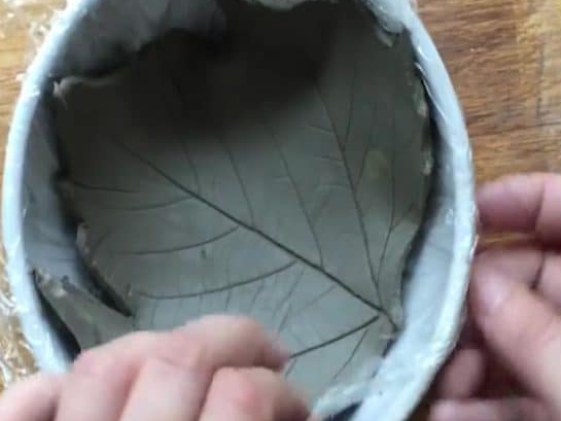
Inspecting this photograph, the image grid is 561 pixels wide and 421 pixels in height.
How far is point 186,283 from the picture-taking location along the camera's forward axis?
0.46m

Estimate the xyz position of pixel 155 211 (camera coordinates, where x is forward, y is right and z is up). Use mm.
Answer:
(463, -55, 0)

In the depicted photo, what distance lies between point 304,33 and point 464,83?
11 centimetres

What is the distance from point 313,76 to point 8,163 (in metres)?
0.14

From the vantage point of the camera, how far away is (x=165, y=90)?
0.47m

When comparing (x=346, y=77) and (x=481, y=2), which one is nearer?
(x=346, y=77)

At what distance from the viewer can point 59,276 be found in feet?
1.44

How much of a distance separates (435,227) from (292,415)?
136 mm

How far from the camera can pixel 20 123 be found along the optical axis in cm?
42

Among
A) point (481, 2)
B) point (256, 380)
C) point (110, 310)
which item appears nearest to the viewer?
point (256, 380)

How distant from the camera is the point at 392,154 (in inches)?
17.3

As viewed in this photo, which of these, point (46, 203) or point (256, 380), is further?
point (46, 203)

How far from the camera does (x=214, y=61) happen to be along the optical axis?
0.48 m

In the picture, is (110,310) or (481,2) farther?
(481,2)

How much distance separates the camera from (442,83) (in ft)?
1.39

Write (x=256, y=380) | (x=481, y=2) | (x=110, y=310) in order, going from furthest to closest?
(x=481, y=2)
(x=110, y=310)
(x=256, y=380)

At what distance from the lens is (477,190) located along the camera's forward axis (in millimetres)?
472

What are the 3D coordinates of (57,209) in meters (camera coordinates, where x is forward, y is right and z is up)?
(0.45, -0.10, 0.00)

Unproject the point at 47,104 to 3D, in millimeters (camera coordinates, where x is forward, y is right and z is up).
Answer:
(431, -96, 44)

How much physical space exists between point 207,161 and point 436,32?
0.47ft

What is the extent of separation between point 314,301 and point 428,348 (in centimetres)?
6

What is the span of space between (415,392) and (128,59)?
0.63 feet

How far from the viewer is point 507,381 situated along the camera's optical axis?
486mm
